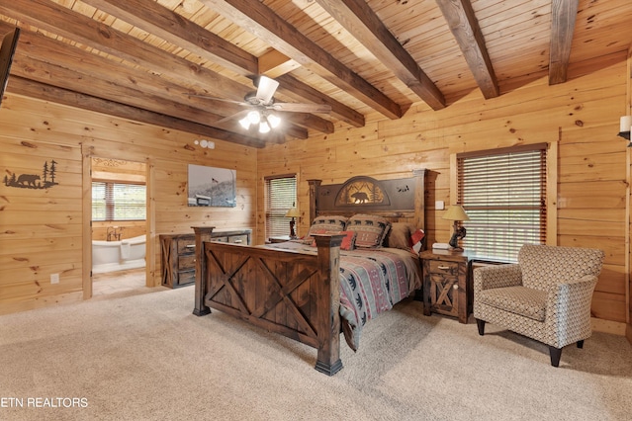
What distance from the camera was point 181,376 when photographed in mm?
2184

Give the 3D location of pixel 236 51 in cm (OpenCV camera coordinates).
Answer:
(-75, -151, 282)

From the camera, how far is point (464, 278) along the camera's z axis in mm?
3167

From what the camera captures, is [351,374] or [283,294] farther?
[283,294]

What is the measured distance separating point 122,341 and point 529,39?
468 cm

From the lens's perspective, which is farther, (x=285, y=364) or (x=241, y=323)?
(x=241, y=323)

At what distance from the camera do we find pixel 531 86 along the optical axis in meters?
3.40

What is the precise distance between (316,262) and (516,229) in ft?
8.60

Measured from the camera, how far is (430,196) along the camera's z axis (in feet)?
13.6

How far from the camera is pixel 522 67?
323 cm

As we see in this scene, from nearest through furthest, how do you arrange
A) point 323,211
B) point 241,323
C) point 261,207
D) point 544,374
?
1. point 544,374
2. point 241,323
3. point 323,211
4. point 261,207

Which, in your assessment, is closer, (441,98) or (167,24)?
(167,24)

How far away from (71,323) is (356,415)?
3233 mm

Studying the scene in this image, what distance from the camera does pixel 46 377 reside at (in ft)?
7.11

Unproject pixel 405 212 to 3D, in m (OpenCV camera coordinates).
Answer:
(1.28, 0.04, 4.25)

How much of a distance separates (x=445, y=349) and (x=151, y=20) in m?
3.53

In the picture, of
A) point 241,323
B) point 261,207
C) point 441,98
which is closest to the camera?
point 241,323

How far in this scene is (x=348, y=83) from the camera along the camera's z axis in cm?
327

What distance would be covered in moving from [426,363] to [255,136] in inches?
194

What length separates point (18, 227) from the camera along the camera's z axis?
3.63m

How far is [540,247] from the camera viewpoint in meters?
3.01

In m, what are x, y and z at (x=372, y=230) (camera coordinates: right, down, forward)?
(0.75, 0.27, 3.94)

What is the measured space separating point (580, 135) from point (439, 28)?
77.5 inches
